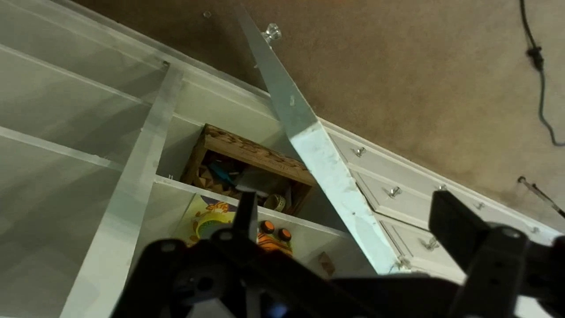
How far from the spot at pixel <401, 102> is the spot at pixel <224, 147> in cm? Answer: Roughly 83.5 cm
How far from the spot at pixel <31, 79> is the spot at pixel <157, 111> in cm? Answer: Roughly 26.2 cm
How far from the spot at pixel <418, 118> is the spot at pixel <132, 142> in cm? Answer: Roughly 106.8 cm
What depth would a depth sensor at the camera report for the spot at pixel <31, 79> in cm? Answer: Roughly 66.2 cm
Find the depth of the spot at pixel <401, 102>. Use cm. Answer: Roughly 127.1 cm
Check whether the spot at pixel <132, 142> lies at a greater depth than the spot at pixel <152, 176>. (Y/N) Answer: Y
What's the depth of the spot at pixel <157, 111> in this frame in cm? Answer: Roughly 67.0 cm
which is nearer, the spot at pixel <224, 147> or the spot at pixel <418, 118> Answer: The spot at pixel <224, 147>
